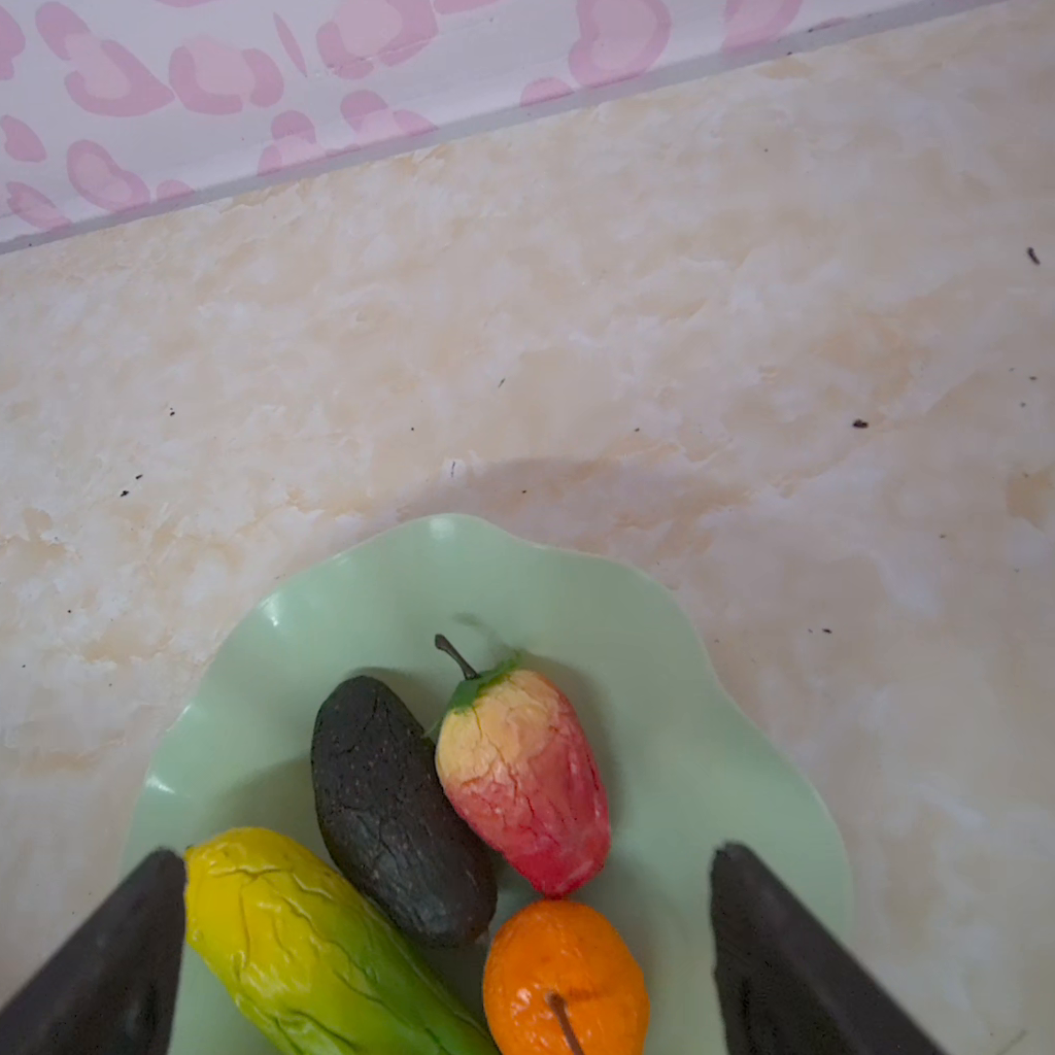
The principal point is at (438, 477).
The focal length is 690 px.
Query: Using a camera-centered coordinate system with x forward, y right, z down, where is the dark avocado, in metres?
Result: (0.228, -0.010, 0.112)
